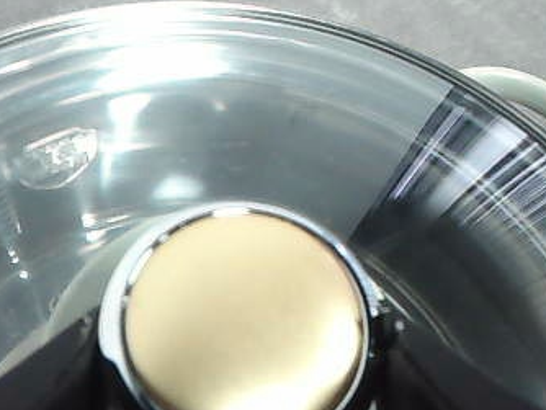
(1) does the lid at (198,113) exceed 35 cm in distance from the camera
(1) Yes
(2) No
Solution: (2)
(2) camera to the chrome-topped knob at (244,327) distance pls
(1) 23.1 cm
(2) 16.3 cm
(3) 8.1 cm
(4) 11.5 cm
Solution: (4)
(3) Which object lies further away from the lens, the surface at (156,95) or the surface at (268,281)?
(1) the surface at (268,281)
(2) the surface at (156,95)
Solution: (2)
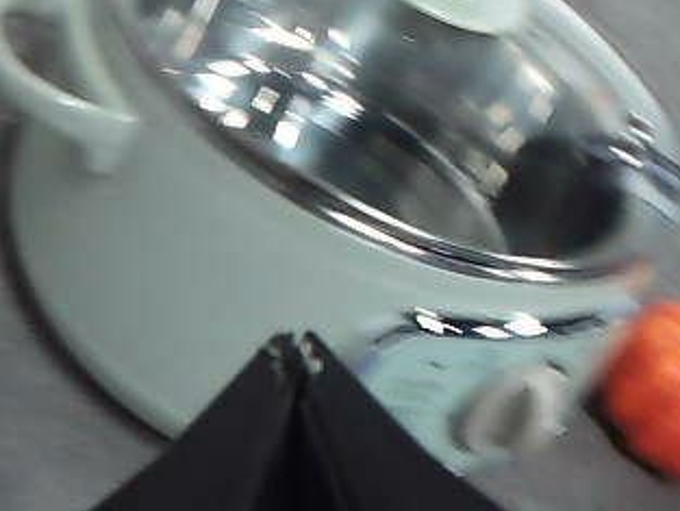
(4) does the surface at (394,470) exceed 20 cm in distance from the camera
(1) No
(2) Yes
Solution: (1)
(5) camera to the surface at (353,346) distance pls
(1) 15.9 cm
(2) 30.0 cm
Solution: (2)
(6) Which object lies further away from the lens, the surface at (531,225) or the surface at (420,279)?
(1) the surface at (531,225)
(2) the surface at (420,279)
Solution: (1)
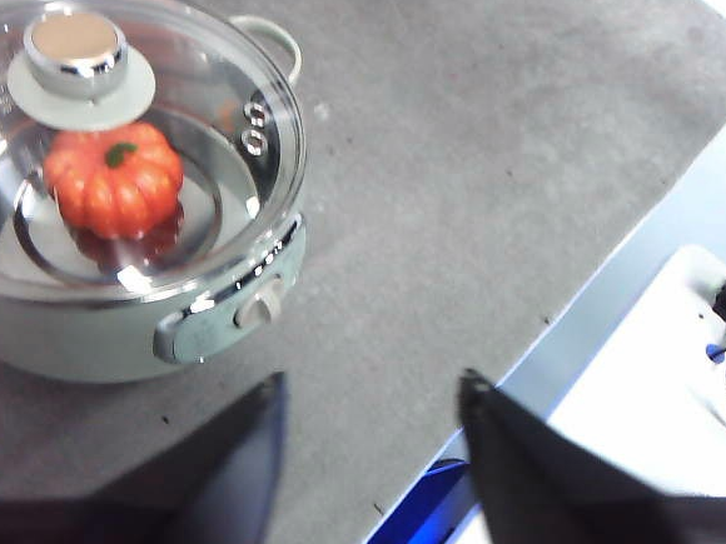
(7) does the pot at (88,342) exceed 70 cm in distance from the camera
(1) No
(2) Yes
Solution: (1)
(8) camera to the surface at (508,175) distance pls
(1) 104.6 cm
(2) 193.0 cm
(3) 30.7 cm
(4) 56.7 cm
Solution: (4)
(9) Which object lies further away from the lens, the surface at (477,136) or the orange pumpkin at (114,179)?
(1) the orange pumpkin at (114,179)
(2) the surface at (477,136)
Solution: (2)
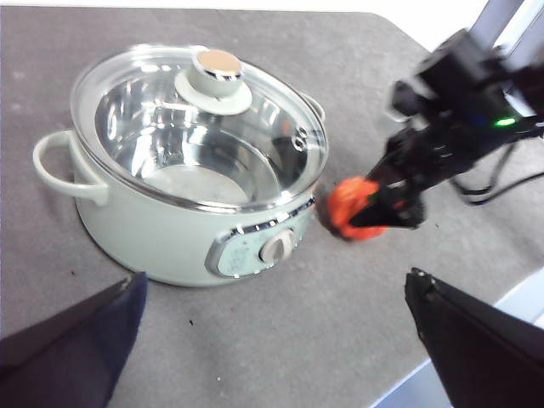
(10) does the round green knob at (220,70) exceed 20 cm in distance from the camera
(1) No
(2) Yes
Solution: (2)
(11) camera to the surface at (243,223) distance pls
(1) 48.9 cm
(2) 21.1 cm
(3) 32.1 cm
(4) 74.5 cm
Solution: (3)
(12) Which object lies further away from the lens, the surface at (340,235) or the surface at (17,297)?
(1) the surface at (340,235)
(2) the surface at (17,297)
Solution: (1)
